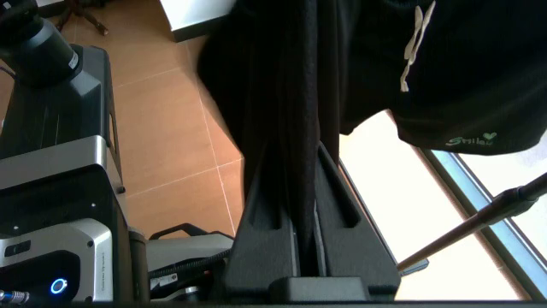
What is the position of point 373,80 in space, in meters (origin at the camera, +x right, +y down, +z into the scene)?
(0.198, -0.141, 0.515)

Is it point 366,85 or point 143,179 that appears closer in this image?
point 366,85

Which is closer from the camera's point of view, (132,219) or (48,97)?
(48,97)

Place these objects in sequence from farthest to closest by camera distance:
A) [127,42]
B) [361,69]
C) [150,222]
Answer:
1. [127,42]
2. [150,222]
3. [361,69]

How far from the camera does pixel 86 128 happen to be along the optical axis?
392mm

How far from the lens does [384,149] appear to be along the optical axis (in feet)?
4.207

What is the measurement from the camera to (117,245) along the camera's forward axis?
337mm

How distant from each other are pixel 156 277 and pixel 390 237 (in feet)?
2.879

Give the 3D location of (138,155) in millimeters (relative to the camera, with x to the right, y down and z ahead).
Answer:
(-678, -4, 1442)

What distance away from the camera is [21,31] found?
0.378 metres

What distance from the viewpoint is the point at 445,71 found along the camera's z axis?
1.447ft

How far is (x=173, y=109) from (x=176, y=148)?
0.278 m

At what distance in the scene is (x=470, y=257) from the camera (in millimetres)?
1027

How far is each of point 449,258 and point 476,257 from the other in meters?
0.096

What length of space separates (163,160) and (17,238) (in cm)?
110.1

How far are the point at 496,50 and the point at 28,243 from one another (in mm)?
662

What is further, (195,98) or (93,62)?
(195,98)

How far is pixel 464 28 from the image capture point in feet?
1.271

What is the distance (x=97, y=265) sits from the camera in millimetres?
310

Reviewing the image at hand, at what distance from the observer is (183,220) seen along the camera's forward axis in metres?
1.229

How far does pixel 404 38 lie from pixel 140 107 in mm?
1537

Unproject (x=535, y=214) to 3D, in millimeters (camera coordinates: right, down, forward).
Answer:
(995, 215, 1006)

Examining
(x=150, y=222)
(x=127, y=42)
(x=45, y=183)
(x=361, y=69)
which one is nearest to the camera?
(x=45, y=183)
